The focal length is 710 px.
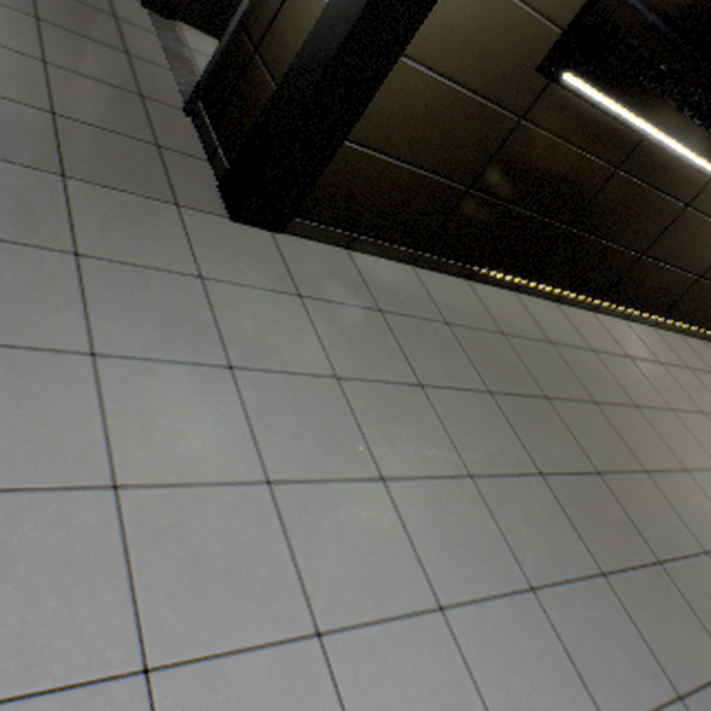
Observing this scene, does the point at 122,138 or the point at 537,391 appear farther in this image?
the point at 537,391

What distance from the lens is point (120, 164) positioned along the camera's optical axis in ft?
10.8

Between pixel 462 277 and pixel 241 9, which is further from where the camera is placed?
pixel 462 277

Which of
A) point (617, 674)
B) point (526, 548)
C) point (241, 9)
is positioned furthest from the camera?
point (241, 9)

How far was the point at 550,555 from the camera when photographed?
3022 mm

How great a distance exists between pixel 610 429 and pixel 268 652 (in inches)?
108

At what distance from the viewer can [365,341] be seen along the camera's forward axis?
3.39m

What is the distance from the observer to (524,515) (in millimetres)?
3113

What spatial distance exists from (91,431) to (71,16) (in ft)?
9.97

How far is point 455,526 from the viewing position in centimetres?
283

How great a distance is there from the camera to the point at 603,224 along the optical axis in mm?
4695

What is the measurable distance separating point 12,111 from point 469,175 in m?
2.26

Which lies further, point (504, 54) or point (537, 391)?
point (537, 391)

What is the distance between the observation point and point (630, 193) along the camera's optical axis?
4541 millimetres

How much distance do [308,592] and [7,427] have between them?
0.97 m

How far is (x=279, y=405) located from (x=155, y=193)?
1247 millimetres

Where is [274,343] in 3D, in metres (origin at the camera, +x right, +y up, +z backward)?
(-0.32, 0.07, -3.00)

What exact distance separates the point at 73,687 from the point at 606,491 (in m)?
2.64

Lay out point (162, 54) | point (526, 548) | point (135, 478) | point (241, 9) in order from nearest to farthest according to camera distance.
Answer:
point (135, 478) < point (526, 548) < point (241, 9) < point (162, 54)

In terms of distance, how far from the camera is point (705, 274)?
5822mm

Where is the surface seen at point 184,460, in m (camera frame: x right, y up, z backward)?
(-0.51, -0.30, -2.35)

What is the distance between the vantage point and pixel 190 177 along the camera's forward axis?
3.56 m

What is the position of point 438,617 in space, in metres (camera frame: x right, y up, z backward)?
(0.29, -0.83, -2.47)
